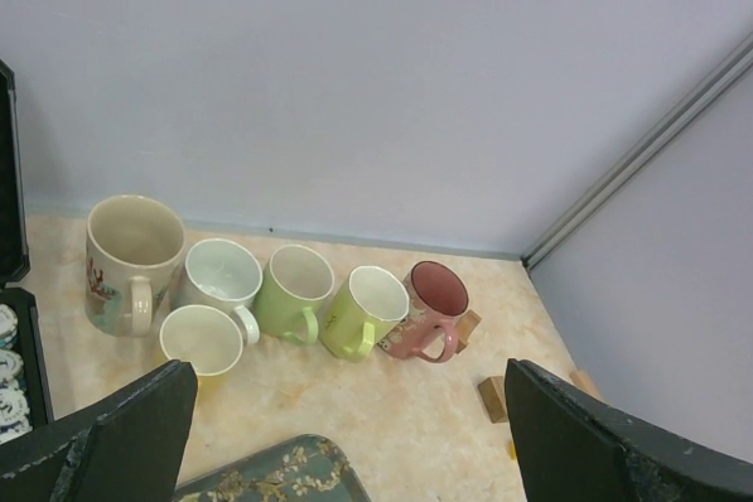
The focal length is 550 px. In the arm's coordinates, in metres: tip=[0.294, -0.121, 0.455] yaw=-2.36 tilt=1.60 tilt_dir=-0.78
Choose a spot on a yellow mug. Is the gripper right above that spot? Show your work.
Yellow mug: pixel (199, 337)
Where the gripper would land: below the picture
Gap right in the picture ≈ -0.007 m
Gap up in the picture ≈ 0.258 m
Picture right, in the arm's axes = (cos(yaw), sin(yaw)) = (cos(-2.36), sin(-2.36)) = (-0.710, -0.704)
Picture up, in the arm's axes = (-sin(yaw), cos(yaw)) = (0.704, -0.710)
Move = gap right · picture right + gap up · picture up = -0.007 · (-0.710, -0.704) + 0.258 · (0.704, -0.710) = (0.187, -0.178) m
Target = tip + move = (0.294, -0.121) + (0.187, -0.178) = (0.481, -0.299) m
Length of the move = √(0.187² + (-0.178)²) = 0.258 m
Lined up (within 0.02 m)? 0.258 ≥ 0.02, so no
